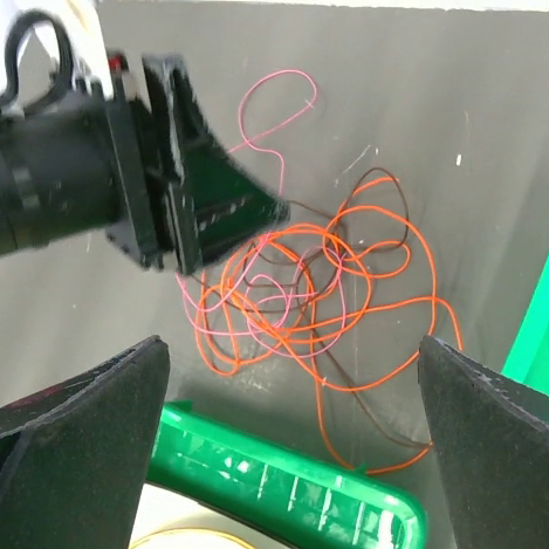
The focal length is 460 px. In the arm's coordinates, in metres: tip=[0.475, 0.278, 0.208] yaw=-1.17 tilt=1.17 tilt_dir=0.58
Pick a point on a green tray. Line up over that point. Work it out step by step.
Green tray: at (334, 514)
Spot straight below the gripper: (404, 378)
Gap right in the image ≈ -0.053 m
Gap up in the image ≈ -0.089 m
Image right, in the arm's axes = (cos(yaw), sin(yaw)) = (cos(-1.17), sin(-1.17)) = (0.390, -0.921)
Image up, in the arm's axes = (-sin(yaw), cos(yaw)) = (0.921, 0.390)
Move = gap right × image right + gap up × image up = -0.053 × (0.390, -0.921) + (-0.089) × (0.921, 0.390) = (-0.103, 0.014) m
Goal = tip + move = (0.475, 0.278) + (-0.103, 0.014) = (0.372, 0.292) m
Distance to move = √((-0.103)² + 0.014²) = 0.104 m
Already lined up (within 0.02 m)? 0.104 ≥ 0.02, so no
